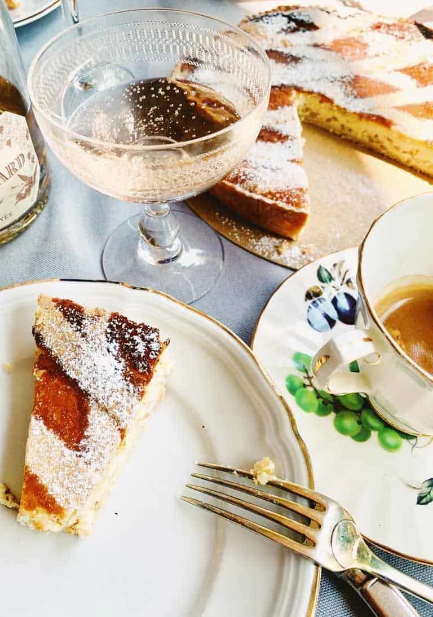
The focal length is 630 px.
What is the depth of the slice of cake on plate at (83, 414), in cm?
23.4
